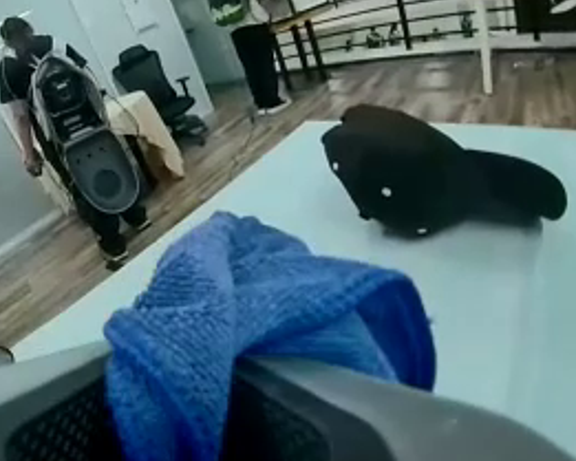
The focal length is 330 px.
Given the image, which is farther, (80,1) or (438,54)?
(438,54)

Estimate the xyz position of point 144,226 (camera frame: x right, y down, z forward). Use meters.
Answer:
(-0.951, -0.011, 2.104)

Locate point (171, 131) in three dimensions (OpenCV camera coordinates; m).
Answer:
(-1.119, -0.972, 3.022)

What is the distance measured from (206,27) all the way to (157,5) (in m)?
0.988

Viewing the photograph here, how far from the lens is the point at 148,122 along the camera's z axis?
2165 mm

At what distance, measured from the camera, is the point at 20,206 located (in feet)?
7.523

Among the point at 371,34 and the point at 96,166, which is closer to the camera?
the point at 96,166

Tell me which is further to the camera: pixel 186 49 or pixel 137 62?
pixel 186 49

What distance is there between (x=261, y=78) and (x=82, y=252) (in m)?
2.195

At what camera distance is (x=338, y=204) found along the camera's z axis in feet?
1.704

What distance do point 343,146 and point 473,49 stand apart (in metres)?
3.501

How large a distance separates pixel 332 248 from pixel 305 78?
12.251ft

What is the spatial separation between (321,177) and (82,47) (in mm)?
3039

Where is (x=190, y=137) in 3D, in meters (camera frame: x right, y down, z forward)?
(-0.939, -0.919, 3.123)

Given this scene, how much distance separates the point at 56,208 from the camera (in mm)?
2563

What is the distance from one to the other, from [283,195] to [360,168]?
22.5cm

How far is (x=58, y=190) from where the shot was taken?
2.010m

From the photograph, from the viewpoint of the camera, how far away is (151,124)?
2.179 metres

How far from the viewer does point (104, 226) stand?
1684mm

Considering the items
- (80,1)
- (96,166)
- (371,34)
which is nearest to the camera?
(96,166)

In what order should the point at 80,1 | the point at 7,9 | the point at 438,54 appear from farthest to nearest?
the point at 438,54 → the point at 80,1 → the point at 7,9

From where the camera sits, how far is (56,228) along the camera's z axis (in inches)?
94.77

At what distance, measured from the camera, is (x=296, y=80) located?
147.75 inches
